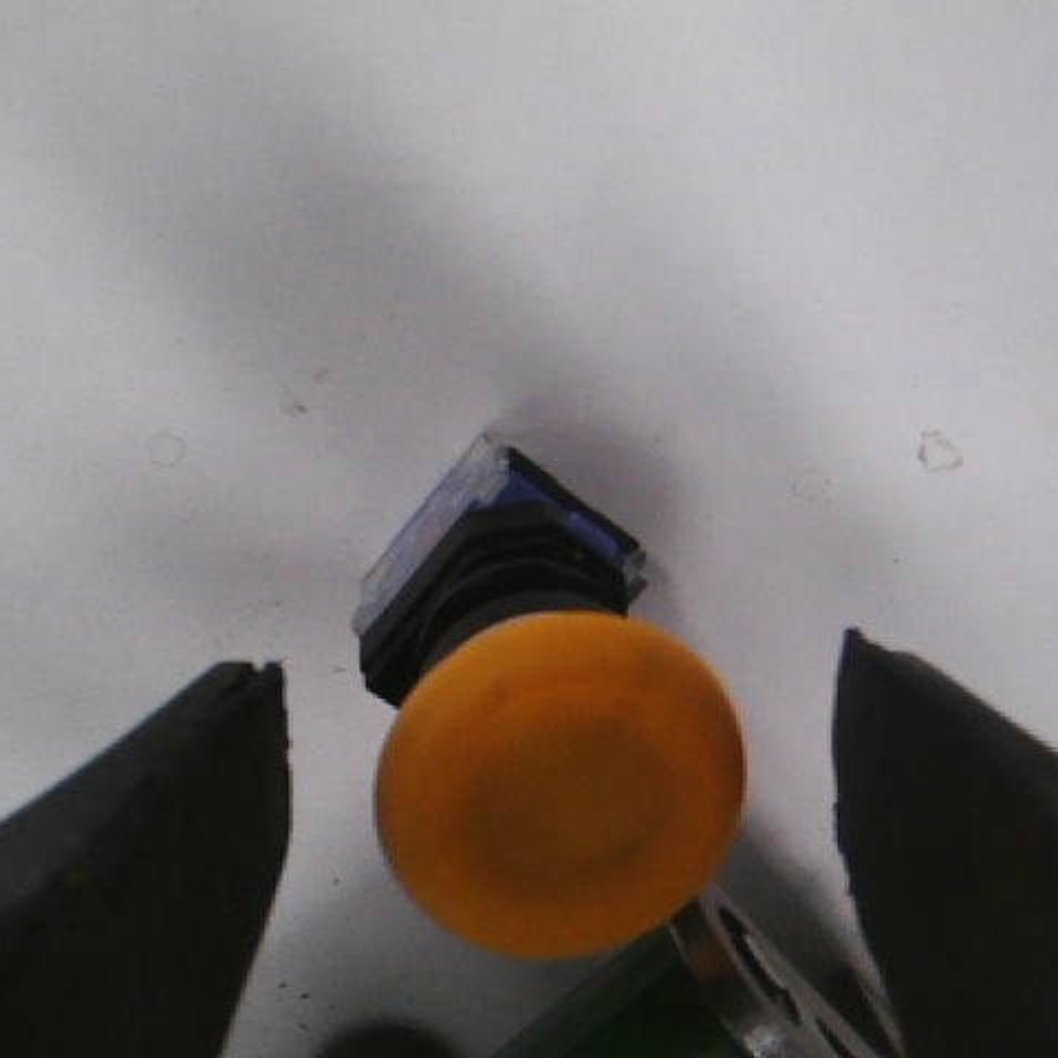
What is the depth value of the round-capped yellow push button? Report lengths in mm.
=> 108 mm
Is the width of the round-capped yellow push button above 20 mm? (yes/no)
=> yes
